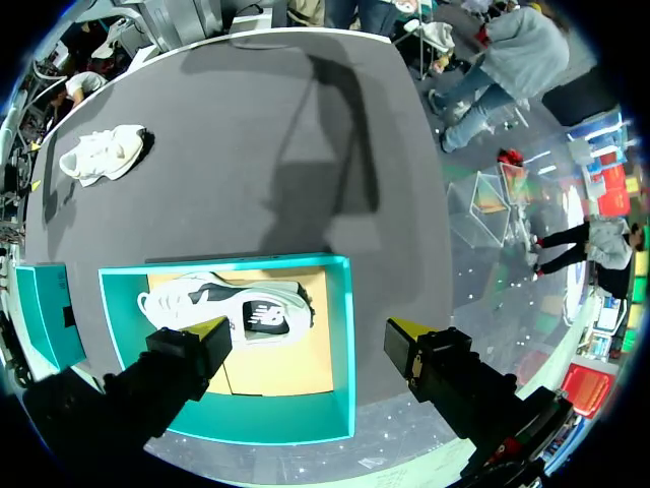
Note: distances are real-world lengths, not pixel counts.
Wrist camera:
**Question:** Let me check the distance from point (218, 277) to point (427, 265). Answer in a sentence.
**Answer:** From point (218, 277) to point (427, 265) it is 403 mm.

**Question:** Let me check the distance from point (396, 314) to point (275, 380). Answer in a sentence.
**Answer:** From point (396, 314) to point (275, 380) it is 273 mm.

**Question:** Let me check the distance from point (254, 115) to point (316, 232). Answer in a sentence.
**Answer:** From point (254, 115) to point (316, 232) it is 269 mm.

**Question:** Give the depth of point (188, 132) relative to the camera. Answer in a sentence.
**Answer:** Along the camera's viewing axis, point (188, 132) is 347 mm out.

